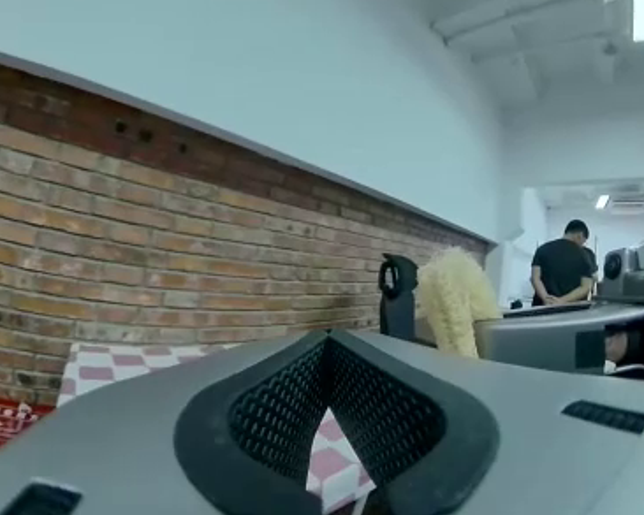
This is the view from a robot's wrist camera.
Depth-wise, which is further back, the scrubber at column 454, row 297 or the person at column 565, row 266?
The person
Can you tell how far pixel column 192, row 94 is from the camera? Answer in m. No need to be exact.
0.58 m
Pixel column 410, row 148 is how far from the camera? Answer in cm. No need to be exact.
125 cm
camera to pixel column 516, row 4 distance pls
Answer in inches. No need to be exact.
39 in
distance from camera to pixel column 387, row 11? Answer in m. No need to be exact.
1.02 m
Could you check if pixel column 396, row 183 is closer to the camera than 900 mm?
No
